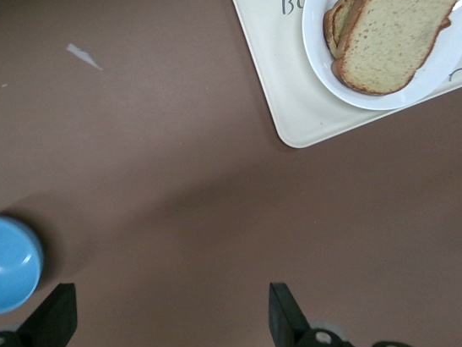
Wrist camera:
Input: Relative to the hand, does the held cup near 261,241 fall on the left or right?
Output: I can't tell, because I don't see any held cup.
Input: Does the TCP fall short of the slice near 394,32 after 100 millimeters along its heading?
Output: Yes.
